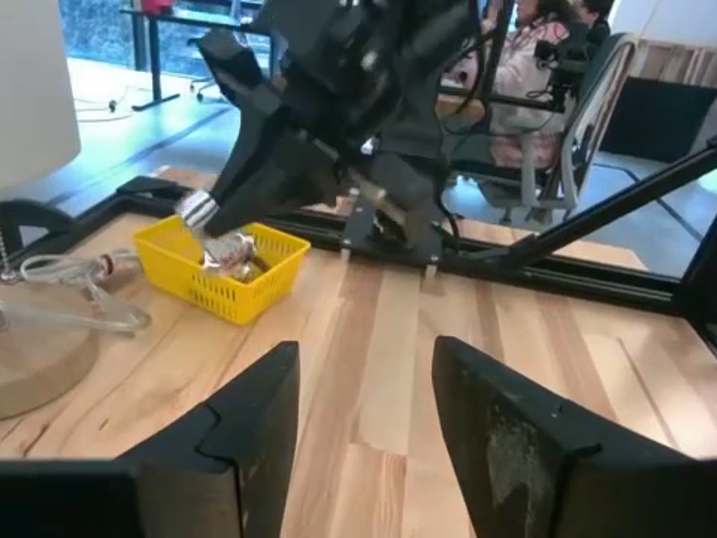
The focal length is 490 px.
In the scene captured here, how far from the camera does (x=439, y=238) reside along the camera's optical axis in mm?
633

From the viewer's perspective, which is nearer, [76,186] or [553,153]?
[553,153]

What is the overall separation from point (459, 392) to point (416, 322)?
1.402ft

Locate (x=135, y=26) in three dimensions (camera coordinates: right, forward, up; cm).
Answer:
(-202.3, 424.0, 219.9)

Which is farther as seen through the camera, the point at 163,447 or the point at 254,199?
the point at 254,199

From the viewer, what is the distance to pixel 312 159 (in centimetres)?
26.8

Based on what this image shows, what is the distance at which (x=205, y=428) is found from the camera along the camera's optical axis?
0.209ft

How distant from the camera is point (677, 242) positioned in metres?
3.105

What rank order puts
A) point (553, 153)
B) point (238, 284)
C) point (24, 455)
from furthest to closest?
point (553, 153) > point (238, 284) > point (24, 455)

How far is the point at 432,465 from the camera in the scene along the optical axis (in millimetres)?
356

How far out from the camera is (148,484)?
34 mm

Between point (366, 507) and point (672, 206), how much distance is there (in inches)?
164.86

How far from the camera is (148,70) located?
441.2 cm

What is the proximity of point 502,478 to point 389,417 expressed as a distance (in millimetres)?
326

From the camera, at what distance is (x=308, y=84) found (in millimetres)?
272

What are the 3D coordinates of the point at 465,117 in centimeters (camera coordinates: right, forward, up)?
(40.4, 187.5, 57.8)

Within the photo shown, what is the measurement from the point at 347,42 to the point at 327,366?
284 millimetres
